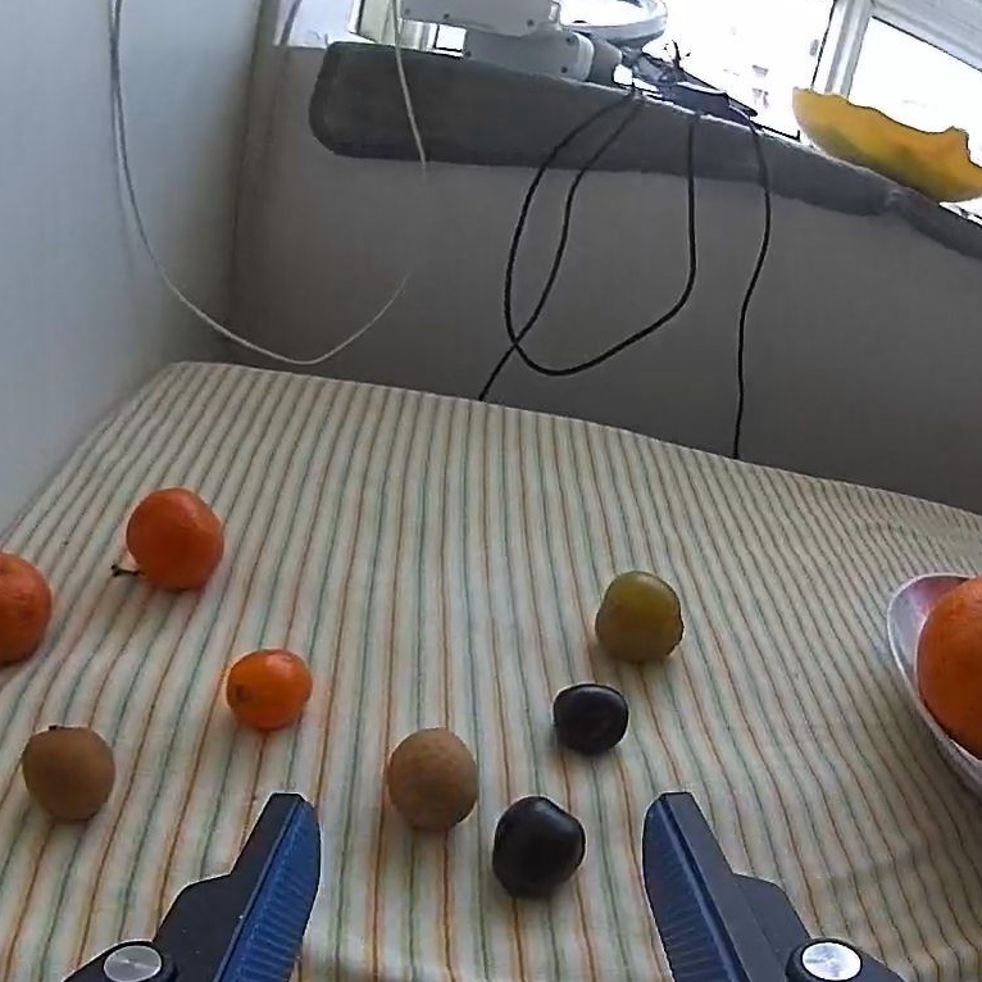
<question>Which way, leftward or rightward in the camera's view, must the greenish fruit at 640,617 be slid to knock into the brown kiwi?</question>
<answer>Leftward</answer>
<question>Held up as a printed transparency and seen from its printed side, which side of the brown kiwi would the greenish fruit at 640,617 be on, left or right?</question>
<answer>Right</answer>
